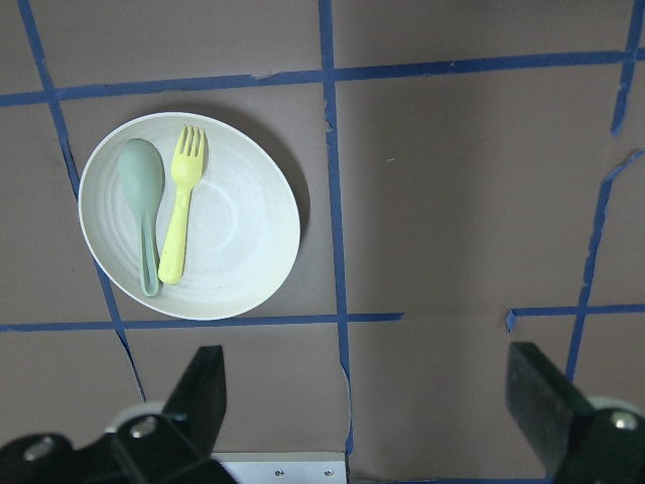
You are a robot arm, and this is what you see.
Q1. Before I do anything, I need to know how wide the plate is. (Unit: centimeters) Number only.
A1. 19.9

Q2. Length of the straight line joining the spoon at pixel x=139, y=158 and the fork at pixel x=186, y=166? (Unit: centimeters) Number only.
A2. 4.5

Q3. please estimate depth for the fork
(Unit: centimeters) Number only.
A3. 40.6

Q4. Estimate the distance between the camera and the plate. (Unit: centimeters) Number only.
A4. 45.1

